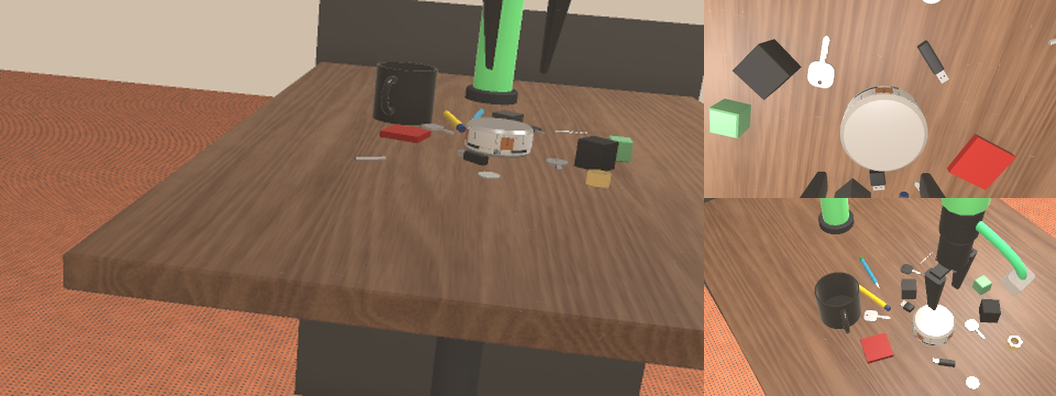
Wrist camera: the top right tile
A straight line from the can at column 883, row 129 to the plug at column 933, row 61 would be 8 centimetres long.
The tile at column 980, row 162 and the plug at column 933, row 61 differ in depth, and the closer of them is the plug.
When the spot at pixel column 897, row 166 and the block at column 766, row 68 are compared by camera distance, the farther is the spot at pixel column 897, row 166.
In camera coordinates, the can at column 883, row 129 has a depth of 22 centimetres.
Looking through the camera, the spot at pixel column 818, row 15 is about 22 centimetres away.
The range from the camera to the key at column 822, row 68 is 23 centimetres.
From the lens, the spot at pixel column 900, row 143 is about 23 centimetres away.
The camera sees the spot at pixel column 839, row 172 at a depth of 28 centimetres.
